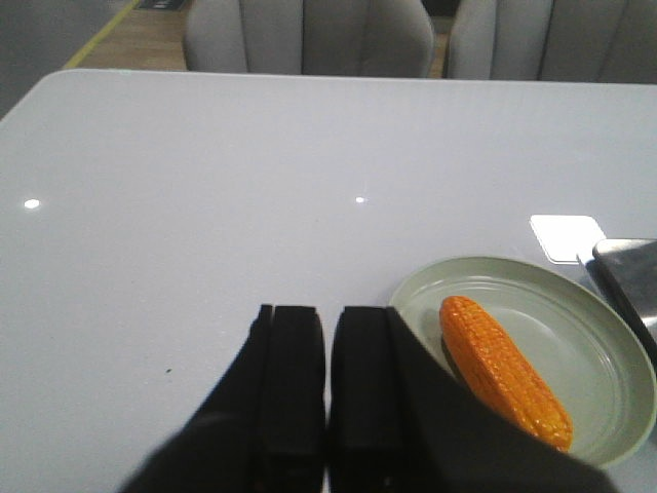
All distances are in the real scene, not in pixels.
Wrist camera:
Measure the point at x=594, y=33 to the point at x=211, y=201, straight line. Roughly is fine.
934 mm
Tell me how far into the scene the point at x=88, y=423 sits, measured from the camera. Roughly is fine.
357 mm
What distance separates the point at x=40, y=353 from the camera? Roughly is fine.
403 mm
Give me the range from the camera to the point at x=60, y=447. Roughly is fine.
343 mm
